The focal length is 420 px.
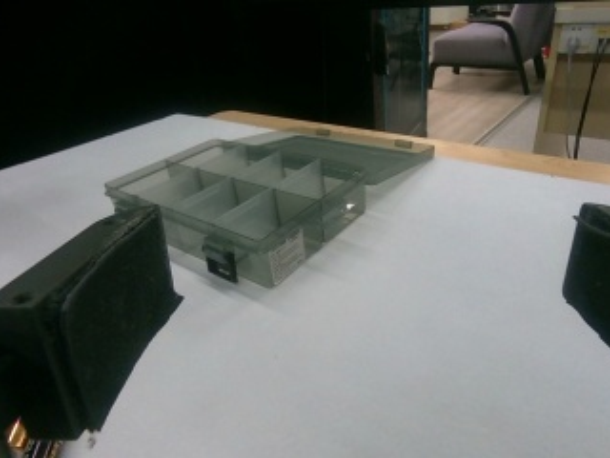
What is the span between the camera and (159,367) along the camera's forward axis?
9.58 inches

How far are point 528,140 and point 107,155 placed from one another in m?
2.210

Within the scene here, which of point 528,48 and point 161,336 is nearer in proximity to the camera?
point 161,336

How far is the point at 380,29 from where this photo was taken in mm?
1491

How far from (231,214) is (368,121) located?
1423 millimetres

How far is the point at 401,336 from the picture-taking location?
0.780 ft

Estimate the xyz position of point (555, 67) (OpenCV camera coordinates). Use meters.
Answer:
(0.817, -0.526, 1.283)

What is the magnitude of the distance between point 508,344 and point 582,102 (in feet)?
4.555

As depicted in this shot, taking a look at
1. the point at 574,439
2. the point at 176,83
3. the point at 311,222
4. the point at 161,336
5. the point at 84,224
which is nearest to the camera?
the point at 574,439

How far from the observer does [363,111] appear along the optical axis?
1.597 m

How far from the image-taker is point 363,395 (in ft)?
0.683

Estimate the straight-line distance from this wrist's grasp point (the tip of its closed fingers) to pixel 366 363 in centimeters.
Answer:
13.3

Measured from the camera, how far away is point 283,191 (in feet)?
1.078

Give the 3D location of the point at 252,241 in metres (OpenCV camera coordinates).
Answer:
(-0.033, 0.008, 0.270)

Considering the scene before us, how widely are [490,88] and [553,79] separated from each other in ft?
6.729

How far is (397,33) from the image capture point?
1.646 m

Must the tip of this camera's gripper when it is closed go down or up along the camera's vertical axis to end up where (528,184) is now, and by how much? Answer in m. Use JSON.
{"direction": "up", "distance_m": 0.049}

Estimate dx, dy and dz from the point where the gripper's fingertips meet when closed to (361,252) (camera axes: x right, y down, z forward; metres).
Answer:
(0.026, 0.012, 0.205)

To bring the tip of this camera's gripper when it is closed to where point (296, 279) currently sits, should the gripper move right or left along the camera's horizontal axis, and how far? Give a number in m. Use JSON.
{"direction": "left", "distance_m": 0.023}

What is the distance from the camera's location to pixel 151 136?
2.114 feet

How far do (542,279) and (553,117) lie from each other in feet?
4.456

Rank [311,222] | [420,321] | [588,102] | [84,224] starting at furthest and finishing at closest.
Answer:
[588,102], [84,224], [311,222], [420,321]

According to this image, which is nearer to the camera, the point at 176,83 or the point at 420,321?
the point at 420,321

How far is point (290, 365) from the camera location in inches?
9.12

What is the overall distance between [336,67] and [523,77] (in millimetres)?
2336

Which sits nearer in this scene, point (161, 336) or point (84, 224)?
point (161, 336)

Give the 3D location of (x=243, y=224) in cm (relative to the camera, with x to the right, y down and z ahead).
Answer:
(-4.6, -0.4, 31.8)
